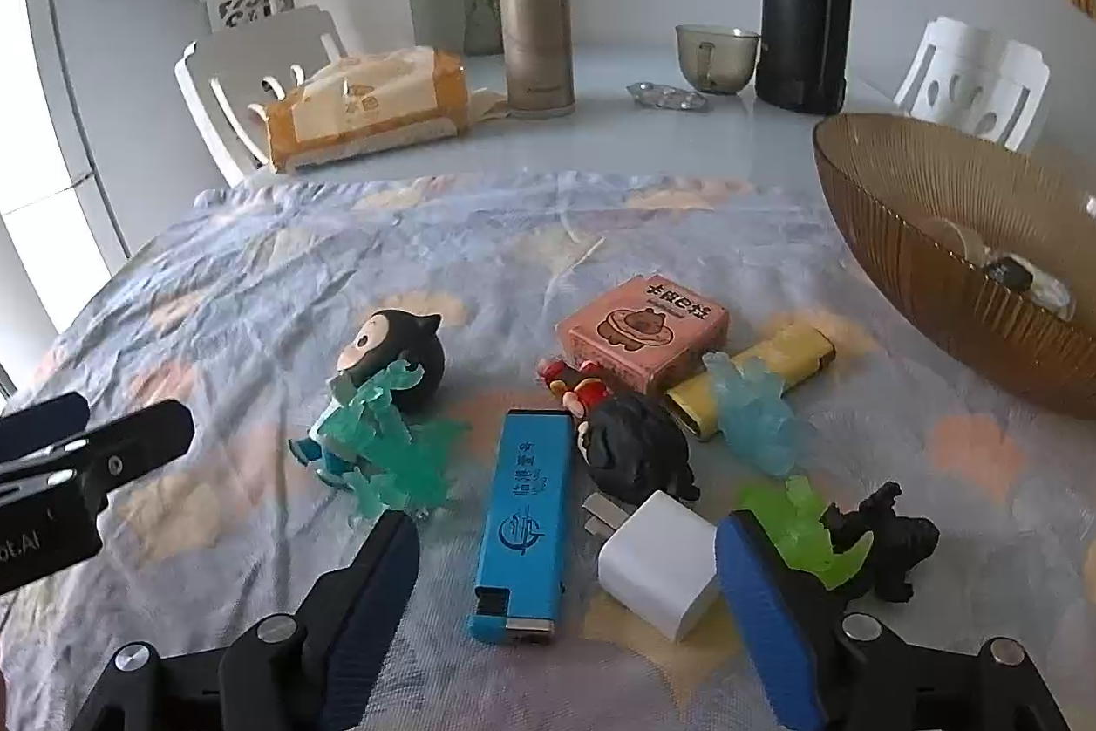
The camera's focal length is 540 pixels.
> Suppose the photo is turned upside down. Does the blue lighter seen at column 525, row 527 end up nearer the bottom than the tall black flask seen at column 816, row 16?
no
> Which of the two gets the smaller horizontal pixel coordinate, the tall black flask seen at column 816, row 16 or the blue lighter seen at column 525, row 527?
the blue lighter
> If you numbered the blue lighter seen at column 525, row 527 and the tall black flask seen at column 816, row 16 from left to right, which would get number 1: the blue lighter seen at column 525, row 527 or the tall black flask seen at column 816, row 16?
the blue lighter
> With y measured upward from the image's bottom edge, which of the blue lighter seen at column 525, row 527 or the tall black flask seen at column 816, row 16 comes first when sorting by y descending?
the tall black flask
